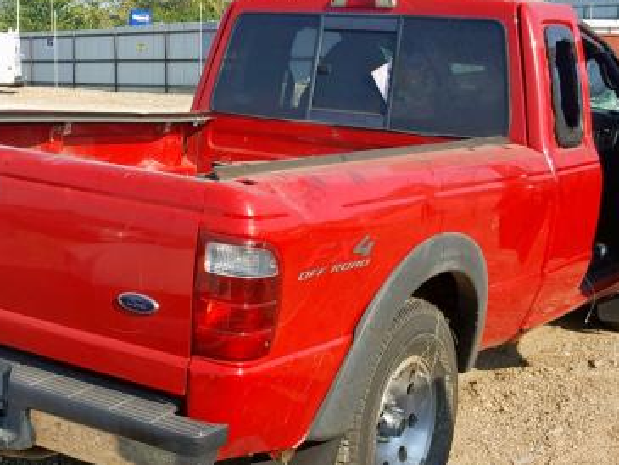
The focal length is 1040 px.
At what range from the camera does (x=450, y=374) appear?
4.05 meters

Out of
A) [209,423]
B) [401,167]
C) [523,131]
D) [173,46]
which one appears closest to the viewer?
[209,423]

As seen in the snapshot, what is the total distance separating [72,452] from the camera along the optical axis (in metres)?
2.96

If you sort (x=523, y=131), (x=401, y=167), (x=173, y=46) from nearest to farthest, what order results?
(x=401, y=167) < (x=523, y=131) < (x=173, y=46)

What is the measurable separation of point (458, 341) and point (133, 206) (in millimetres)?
1824

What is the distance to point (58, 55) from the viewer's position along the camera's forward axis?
43.9 metres

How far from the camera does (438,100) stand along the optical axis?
16.1ft

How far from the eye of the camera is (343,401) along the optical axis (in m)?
3.25

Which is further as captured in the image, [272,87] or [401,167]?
[272,87]

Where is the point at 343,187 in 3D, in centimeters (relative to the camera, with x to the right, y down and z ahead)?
(10, -14, 325)

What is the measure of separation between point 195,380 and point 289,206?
561 mm

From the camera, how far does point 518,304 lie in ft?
15.2

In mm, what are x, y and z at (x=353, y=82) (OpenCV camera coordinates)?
(213, -733, 5119)

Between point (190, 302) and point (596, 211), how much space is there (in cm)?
292

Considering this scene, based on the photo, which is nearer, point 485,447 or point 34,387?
point 34,387

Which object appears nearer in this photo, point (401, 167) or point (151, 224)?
point (151, 224)

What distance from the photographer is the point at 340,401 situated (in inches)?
128

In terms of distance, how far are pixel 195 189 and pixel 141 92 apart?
37984mm

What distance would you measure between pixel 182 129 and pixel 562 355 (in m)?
2.66

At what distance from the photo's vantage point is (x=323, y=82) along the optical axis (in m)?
5.21

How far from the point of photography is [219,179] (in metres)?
3.01

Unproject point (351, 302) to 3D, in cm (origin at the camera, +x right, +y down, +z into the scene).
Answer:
(13, 22, 328)

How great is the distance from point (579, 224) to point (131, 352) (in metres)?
2.74
